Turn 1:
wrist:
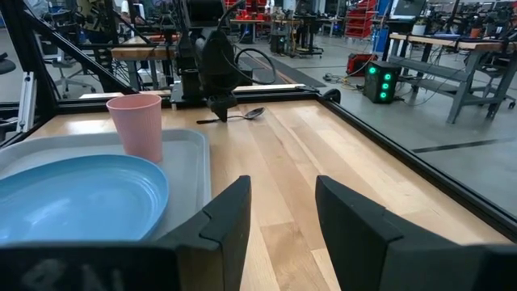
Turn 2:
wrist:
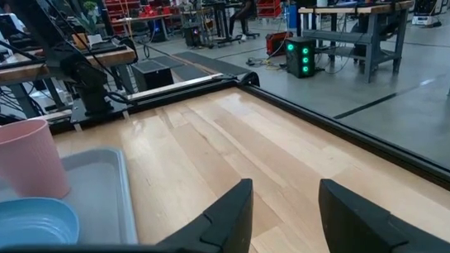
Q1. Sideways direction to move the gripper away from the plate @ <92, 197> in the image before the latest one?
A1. Right.

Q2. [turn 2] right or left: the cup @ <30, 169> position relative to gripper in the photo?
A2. Left.

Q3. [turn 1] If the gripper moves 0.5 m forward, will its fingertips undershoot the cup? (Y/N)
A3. N.

